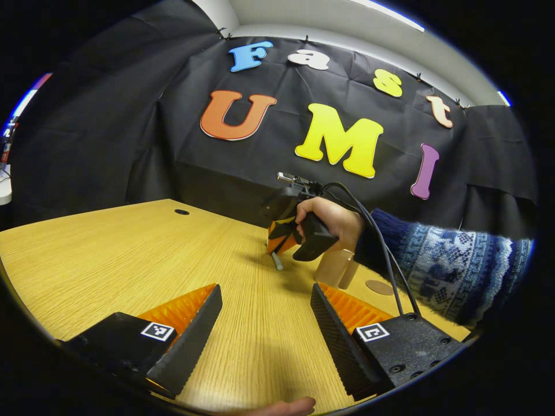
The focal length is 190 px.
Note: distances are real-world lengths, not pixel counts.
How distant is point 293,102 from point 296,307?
32.38 inches

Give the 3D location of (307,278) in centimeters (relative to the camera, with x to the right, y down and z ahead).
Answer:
(6.4, 16.7, 35.8)

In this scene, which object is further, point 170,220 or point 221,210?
point 221,210

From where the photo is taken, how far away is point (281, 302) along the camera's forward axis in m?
0.244

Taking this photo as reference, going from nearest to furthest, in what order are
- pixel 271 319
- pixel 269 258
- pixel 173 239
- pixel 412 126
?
pixel 271 319
pixel 173 239
pixel 269 258
pixel 412 126

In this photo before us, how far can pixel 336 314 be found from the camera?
3.70 inches

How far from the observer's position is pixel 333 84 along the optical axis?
0.668 m

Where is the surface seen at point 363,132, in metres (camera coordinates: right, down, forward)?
(0.370, -0.368, 0.672)

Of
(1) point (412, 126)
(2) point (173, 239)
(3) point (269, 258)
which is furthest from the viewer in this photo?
(1) point (412, 126)

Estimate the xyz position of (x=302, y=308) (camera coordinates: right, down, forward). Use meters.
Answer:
(0.040, 0.172, 0.239)

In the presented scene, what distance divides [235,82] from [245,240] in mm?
816

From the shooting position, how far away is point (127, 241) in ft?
0.815

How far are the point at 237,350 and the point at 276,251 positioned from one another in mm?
273

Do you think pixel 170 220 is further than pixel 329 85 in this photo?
No

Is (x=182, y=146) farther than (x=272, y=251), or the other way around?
(x=182, y=146)

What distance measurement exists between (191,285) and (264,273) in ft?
0.501

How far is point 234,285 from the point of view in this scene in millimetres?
254

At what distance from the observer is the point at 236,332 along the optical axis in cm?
15.3

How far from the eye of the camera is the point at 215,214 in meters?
0.700

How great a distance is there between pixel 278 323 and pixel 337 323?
0.462 ft

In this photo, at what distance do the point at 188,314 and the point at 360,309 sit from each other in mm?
110

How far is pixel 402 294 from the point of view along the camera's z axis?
0.355 meters

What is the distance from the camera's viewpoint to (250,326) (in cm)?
16.9
